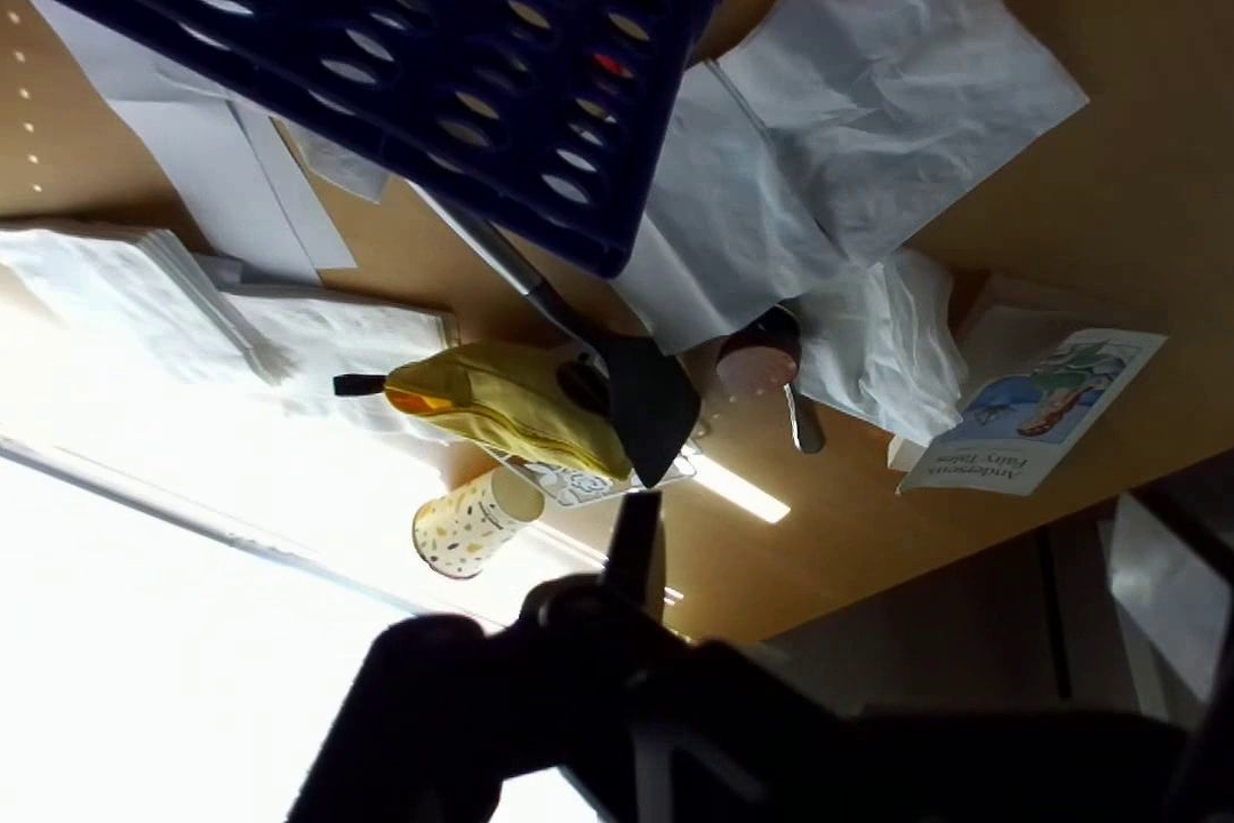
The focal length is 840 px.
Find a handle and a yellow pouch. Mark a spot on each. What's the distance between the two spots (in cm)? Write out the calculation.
Handle: pixel (807, 432), depth: about 69.5 cm
Yellow pouch: pixel (482, 390), depth: about 61.9 cm
Gap across the image: about 24.8 cm
Depth gap = 69.5 - 61.9 = 7.6 cm
Distance = sqrt(gap across the image^2 + depth gap^2) = sqrt(24.8^2 + 7.6^2) = 25.9 cm
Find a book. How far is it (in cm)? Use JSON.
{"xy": [1056, 350], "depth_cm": 55.6}
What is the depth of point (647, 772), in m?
0.10
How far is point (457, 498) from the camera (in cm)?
77.0
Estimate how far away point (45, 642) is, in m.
0.72
